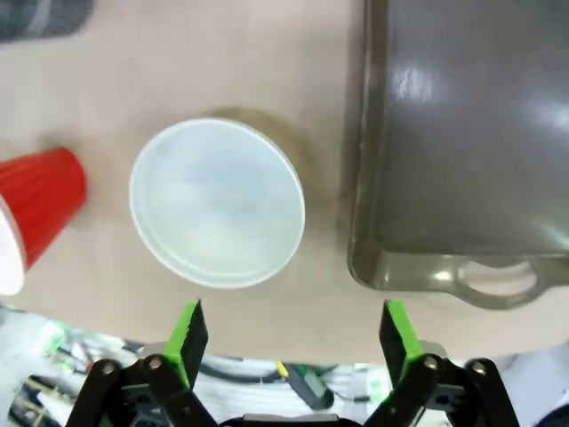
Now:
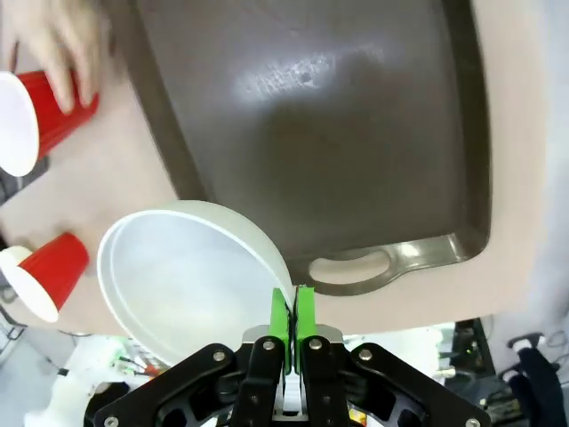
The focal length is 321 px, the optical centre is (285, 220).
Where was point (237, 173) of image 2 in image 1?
[440, 121]
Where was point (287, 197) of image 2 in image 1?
[479, 173]
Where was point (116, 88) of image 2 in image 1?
out of view
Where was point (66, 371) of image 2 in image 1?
out of view
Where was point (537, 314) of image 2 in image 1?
hidden
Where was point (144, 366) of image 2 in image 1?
[86, 364]
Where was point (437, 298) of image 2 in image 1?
[533, 322]
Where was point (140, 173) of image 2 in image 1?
[277, 71]
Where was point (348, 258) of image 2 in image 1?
[496, 265]
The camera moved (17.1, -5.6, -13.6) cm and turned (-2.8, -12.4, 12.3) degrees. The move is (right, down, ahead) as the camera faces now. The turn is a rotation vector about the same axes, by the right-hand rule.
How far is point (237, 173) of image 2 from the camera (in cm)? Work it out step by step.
Same point in image 1: (440, 121)
Lens distortion: too large to triangulate
Depth ~ 30.1 cm
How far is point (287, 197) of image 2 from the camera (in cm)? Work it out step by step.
Same point in image 1: (479, 173)
Lens distortion: too large to triangulate
Depth ~ 30.6 cm
